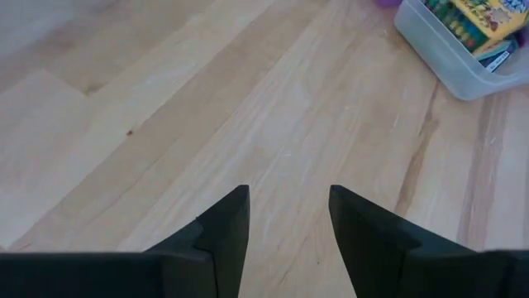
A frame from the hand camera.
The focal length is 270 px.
Q: What direction, left or right, puts the gripper in line with the yellow-green crayon box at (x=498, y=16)? Tell me briefly.
A: Easy: right.
Q: How far back from the lens is the yellow-green crayon box? Roughly is fine. Tell me briefly.
A: Roughly 25 cm.
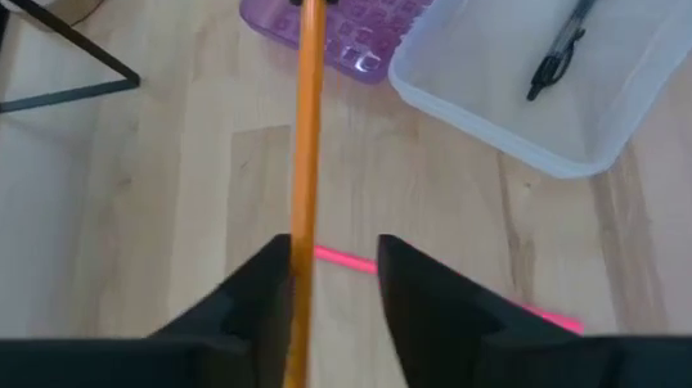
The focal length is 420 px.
Q: What direction, left or right, puts the gripper in line with the black pen? Tell me briefly.
A: Easy: right.
Q: How far back from the lens is the orange pencil? Roughly is fine. Tell me briefly.
A: Roughly 12 cm.
